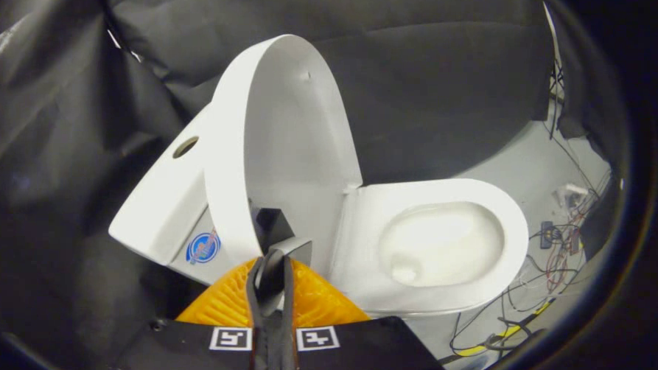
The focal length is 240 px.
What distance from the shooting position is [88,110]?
0.276 meters

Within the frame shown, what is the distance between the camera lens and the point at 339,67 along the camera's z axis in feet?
1.821

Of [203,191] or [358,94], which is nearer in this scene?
[203,191]

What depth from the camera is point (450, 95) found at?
65.4 cm

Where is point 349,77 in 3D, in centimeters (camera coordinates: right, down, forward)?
(6.7, -32.2, 57.9)

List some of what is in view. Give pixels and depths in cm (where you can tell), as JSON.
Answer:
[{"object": "yellow cable", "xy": [482, 348]}, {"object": "pale grey floor", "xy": [545, 161]}, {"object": "seat", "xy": [443, 242], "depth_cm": 50.1}]

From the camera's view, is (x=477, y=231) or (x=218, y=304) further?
(x=477, y=231)

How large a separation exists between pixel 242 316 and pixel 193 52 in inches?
25.13

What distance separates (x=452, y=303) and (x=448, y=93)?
65.6 centimetres

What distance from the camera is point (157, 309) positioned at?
0.311 meters

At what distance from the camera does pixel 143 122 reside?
0.399 meters

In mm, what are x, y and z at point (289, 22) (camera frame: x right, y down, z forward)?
(-71, -439, 443)

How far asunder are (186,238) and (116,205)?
0.776 ft

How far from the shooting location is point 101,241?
0.263 meters

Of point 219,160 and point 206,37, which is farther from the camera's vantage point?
point 206,37

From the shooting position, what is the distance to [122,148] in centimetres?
34.4

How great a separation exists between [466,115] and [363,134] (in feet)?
1.313

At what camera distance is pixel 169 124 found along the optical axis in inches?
17.89
